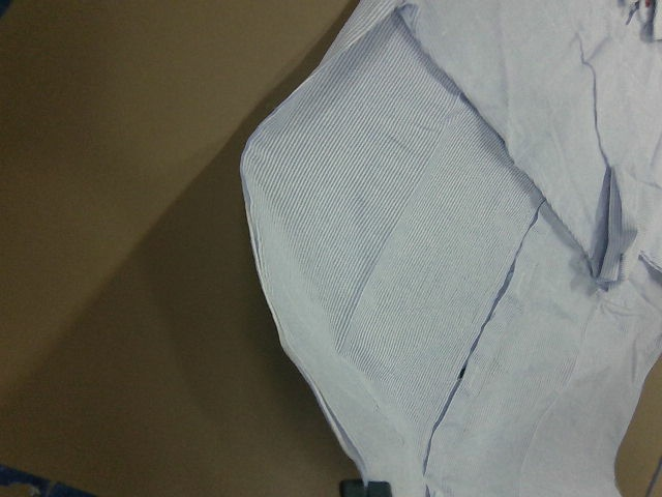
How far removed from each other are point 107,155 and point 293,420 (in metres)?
0.213

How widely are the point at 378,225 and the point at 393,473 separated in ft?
0.652

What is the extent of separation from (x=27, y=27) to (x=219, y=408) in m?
0.245

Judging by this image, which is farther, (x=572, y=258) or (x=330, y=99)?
(x=572, y=258)

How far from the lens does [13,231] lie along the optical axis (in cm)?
25.4

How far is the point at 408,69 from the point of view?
14.15 inches

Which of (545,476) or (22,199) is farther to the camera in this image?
(545,476)

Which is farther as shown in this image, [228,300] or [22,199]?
[228,300]

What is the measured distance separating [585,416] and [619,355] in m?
0.078

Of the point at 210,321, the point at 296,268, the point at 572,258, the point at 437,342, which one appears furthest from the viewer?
the point at 572,258

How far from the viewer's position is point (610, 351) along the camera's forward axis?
517 millimetres

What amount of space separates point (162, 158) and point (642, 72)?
492 millimetres

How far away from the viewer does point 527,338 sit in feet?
1.479

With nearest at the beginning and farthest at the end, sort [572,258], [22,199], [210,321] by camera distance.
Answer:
[22,199], [210,321], [572,258]

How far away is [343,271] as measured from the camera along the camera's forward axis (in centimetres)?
35.0

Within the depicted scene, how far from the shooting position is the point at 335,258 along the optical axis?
0.345m

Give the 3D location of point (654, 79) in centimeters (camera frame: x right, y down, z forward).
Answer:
(34.4, -18.3, 50.9)

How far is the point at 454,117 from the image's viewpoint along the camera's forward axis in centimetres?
38.4

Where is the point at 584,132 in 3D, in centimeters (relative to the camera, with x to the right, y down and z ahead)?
(24.1, -11.4, 45.8)

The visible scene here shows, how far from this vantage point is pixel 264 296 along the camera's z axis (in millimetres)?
323

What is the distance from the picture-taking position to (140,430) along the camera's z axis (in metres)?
0.293

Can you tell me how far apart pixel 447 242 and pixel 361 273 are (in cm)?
8.5

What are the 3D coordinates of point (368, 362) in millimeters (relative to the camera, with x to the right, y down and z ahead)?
(28, 84, 364)
